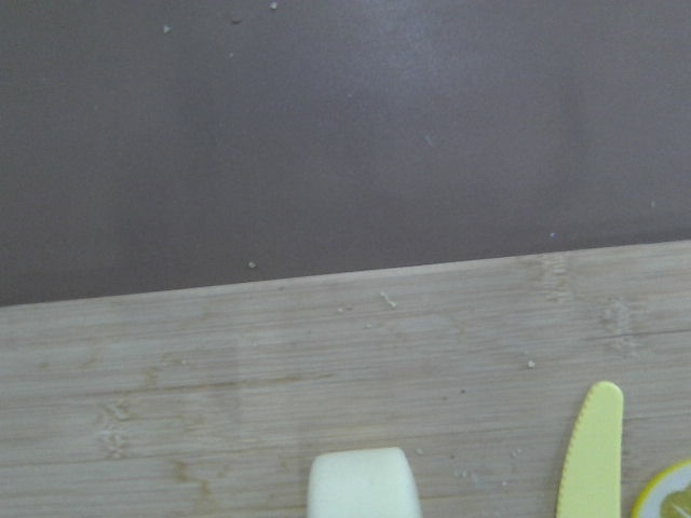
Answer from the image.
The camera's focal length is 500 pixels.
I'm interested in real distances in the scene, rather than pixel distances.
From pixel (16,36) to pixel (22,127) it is 4.5 cm.
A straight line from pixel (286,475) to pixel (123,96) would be 17.8 cm long.
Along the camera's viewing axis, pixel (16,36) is 23.2 cm out.
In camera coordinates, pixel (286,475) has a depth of 18.9 cm.
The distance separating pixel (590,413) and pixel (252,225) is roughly 15.2 cm.
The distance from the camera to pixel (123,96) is 22.6 cm.
